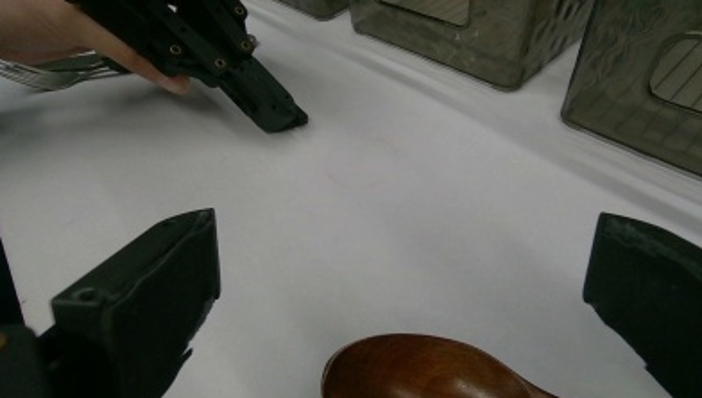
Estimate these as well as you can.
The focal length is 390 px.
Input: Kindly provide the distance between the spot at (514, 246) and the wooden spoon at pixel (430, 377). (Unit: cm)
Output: About 6.9cm, straight-line.
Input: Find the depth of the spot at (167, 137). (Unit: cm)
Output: Somewhere near 25.6cm.
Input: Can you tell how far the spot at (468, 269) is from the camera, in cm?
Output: 16.1cm from the camera.
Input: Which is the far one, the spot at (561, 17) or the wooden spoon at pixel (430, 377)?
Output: The spot at (561, 17) is deeper.
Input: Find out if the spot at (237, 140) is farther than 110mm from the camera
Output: Yes
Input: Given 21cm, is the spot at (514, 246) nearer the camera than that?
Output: Yes
